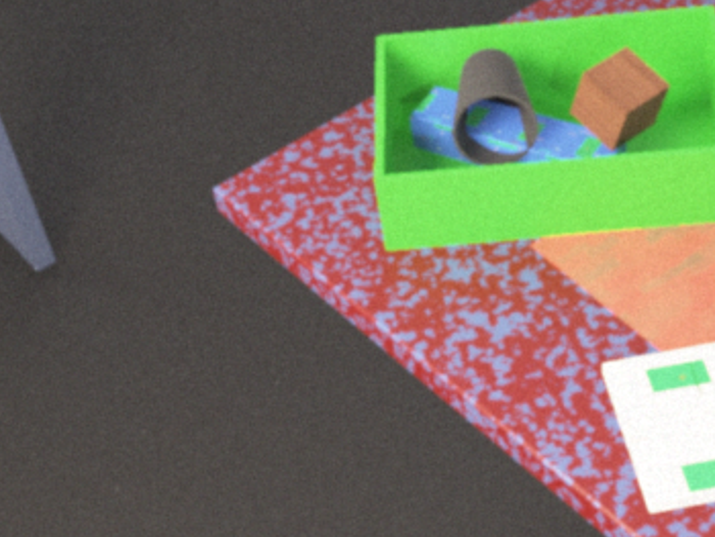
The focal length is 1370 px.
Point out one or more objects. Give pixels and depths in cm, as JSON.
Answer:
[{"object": "cup", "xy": [483, 82], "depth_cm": 112.7}]

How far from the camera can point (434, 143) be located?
119.7 centimetres

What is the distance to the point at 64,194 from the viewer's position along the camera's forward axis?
2.67m

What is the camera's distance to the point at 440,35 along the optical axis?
121.0cm

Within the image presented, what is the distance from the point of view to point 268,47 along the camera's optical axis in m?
2.94

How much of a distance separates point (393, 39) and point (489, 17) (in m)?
1.76

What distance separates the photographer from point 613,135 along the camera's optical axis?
3.630ft

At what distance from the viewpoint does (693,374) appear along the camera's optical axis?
38.43 inches

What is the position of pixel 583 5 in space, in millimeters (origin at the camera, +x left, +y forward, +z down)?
(-225, 1346, -263)

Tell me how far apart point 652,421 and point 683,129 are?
336 mm

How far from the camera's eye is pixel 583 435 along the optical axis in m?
0.96

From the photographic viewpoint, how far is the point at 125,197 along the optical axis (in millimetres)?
2642

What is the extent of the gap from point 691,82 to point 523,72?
15.4cm

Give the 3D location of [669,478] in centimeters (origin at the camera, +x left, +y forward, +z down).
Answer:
(-21.0, 91.5, 14.2)

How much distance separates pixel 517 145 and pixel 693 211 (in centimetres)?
15.6
